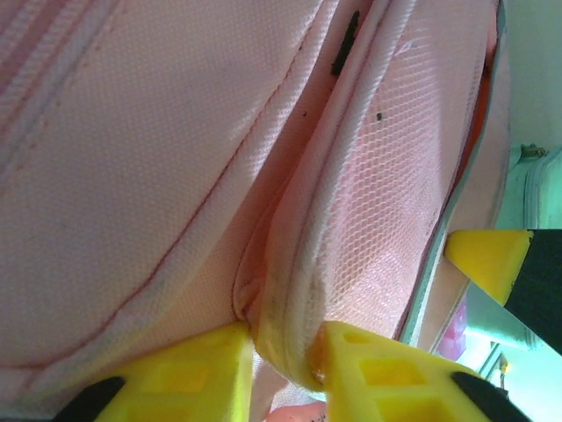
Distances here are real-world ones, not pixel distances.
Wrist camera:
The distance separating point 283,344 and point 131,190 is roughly 48 mm.
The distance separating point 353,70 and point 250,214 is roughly 44 mm.
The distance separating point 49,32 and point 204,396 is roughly 61 mm.
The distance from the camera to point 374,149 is 93 mm.
